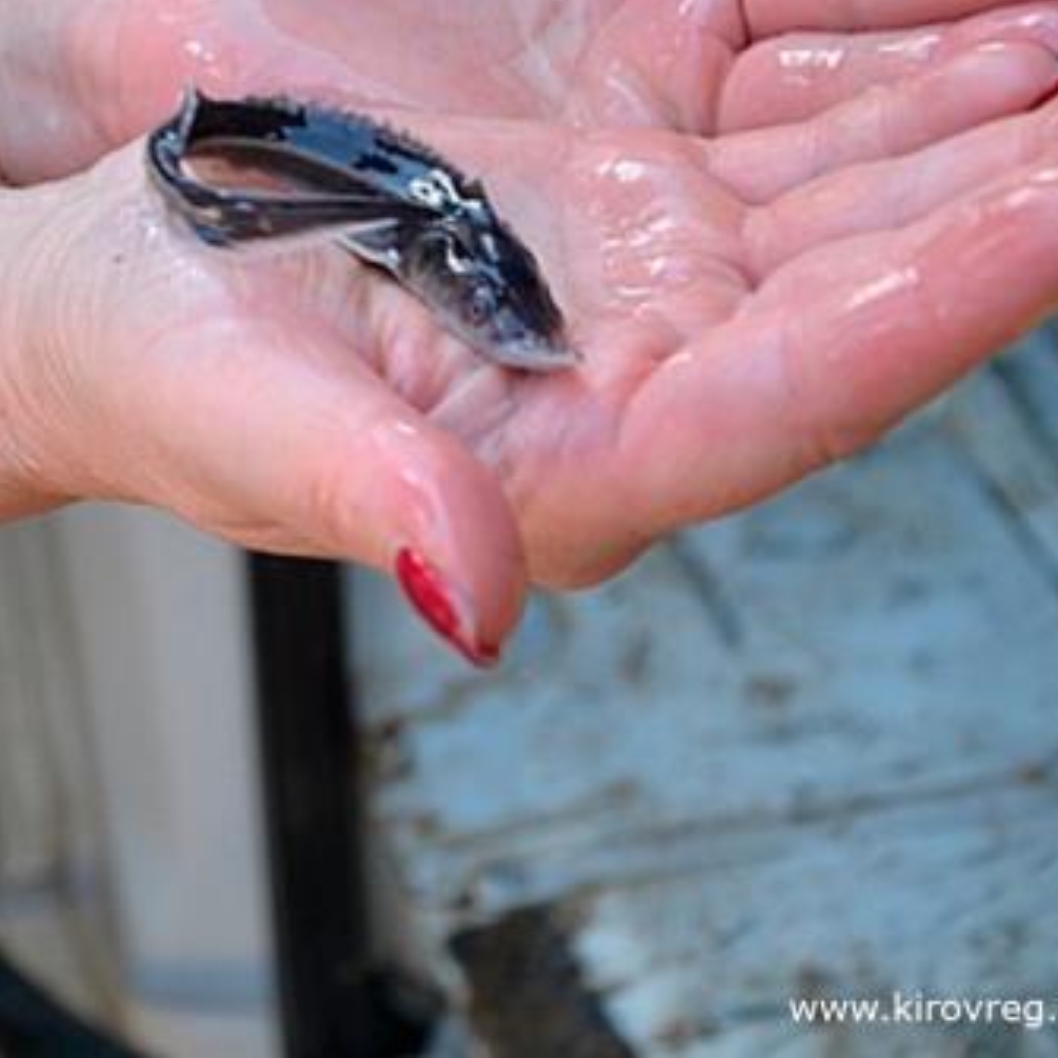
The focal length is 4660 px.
### camera to the small fish located at <361, 213> distance pls
(Unit: meters)
0.703

### Now find how far the small fish located at <361, 213> is from the spot at <481, 67>. (Unit: meters)
0.072

### Measure how far the spot at <20, 475> and the spot at <184, 197> are from each other. (Unit: meters)
0.050

### Is the camera more than 1 metre away from the spot at <481, 67>? Return a boolean.
False

### Please tell me the depth of the spot at <7, 418> as seen from the camera. (Unit: meters)
0.700

### Along the viewing direction, how far away is the spot at <20, 475>? (Unit: meters)
0.706

### How far back from the lens is the spot at <184, 197>? (Unit: meters)
0.694

